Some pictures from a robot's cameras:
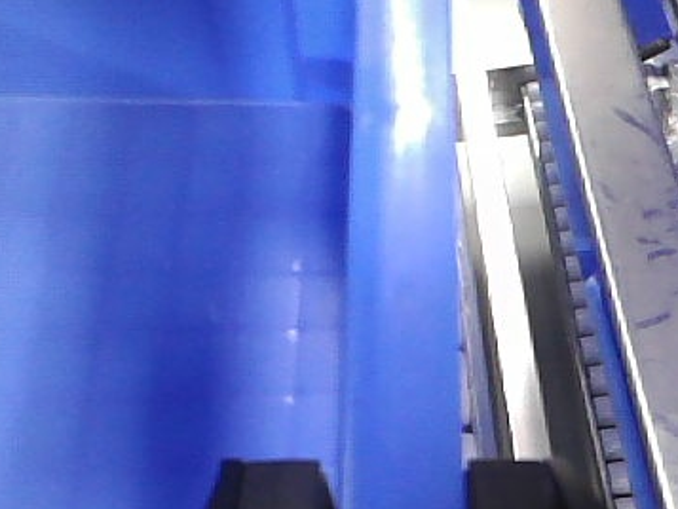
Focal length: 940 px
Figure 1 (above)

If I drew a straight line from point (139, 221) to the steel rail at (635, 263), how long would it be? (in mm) 183
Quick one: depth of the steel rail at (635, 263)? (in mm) 352
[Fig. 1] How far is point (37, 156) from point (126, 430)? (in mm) 100
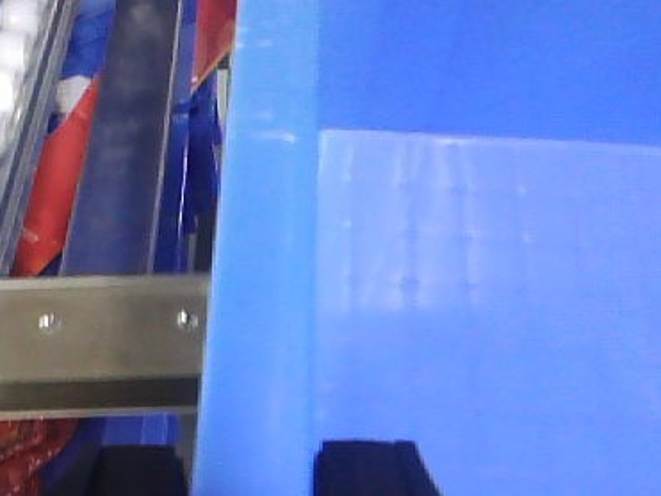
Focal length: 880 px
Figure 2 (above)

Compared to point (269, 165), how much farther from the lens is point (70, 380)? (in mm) 222
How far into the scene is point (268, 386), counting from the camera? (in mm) 118
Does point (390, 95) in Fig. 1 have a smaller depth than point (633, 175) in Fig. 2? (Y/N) Y.
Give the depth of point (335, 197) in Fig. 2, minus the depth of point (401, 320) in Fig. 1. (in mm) 198
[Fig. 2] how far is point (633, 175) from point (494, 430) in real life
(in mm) 112
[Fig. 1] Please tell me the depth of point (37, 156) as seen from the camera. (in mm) 319
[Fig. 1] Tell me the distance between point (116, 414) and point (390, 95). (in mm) 171
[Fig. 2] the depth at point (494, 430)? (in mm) 290
